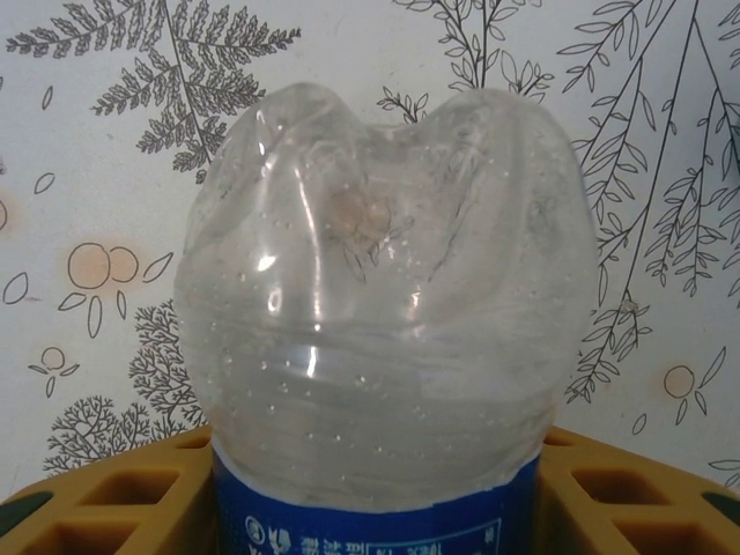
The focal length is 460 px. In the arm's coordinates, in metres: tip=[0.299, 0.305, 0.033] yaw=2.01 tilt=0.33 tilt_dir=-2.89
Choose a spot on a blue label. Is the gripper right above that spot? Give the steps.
Blue label: pixel (370, 530)
Going straight down, the gripper lands at: (369, 405)
Offset right in the picture ≈ -0.003 m
Offset up in the picture ≈ 0.010 m (measured in the arm's xy plane; from this camera angle, the point appears below the landing spot)
Picture right, in the arm's axes = (cos(yaw), sin(yaw)) = (cos(2.01), sin(2.01)) = (-0.425, 0.905)
Picture up, in the arm's axes = (-sin(yaw), cos(yaw)) = (-0.905, -0.425)
Move = offset right × picture right + offset up × picture up = -0.003 × (-0.425, 0.905) + 0.010 × (-0.905, -0.425) = (-0.008, -0.007) m
Goal = tip + move = (0.299, 0.305) + (-0.008, -0.007) = (0.291, 0.298) m
Length of the move = √((-0.008)² + (-0.007)²) = 0.011 m
Lined up (within 0.02 m)? 0.011 < 0.02, so yes
